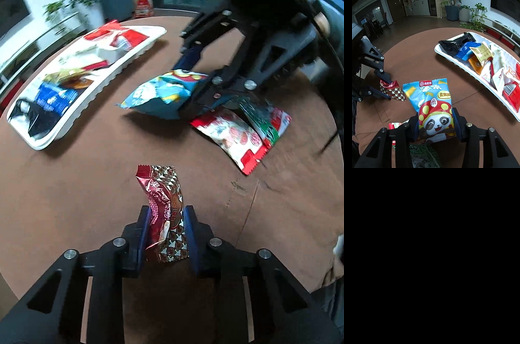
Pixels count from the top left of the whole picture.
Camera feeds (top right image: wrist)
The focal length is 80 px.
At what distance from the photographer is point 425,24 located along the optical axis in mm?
1782

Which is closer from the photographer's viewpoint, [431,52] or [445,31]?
[431,52]

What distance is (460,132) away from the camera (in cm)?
6.0

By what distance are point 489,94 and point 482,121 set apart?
0.187ft

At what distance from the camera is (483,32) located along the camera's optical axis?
126.8cm

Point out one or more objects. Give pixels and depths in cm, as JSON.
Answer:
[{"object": "blue bag", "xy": [433, 107], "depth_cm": 8.5}, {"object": "table", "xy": [413, 49], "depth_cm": 22.4}, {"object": "white tray", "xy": [477, 76], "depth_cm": 12.0}]

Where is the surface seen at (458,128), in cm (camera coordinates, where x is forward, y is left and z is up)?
(6.5, -2.2, -4.3)

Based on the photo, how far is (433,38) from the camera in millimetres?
249

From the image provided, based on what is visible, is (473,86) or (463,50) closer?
(473,86)

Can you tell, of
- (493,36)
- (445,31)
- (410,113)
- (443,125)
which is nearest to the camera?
(443,125)

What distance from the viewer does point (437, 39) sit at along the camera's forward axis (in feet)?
0.80

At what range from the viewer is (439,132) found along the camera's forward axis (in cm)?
7.6

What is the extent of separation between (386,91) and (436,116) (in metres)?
0.12

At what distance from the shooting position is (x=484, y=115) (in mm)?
109

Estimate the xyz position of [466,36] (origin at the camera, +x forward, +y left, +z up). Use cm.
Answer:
(19.1, -8.8, 14.3)

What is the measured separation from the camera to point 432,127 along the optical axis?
0.07 m

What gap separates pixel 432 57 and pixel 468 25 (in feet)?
6.81

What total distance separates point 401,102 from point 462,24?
2219 mm
